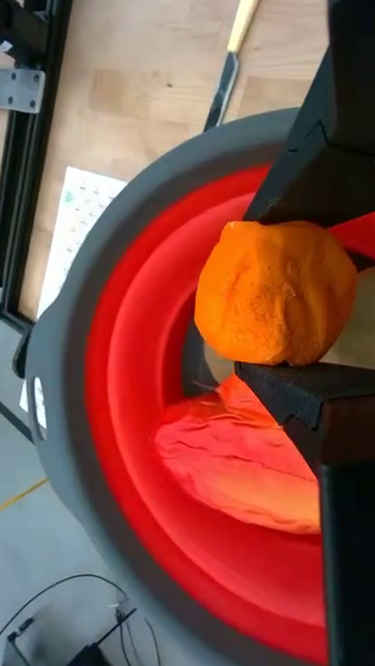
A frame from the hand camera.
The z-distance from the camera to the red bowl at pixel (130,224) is 148 millimetres.
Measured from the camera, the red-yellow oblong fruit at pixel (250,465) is 145 millimetres away.
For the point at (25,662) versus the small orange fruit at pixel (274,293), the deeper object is the point at (25,662).
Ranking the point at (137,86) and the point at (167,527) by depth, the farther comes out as the point at (137,86).
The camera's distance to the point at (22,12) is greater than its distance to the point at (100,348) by 241 millimetres.
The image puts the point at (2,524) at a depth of 2380 millimetres.
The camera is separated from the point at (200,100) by 360 millimetres.
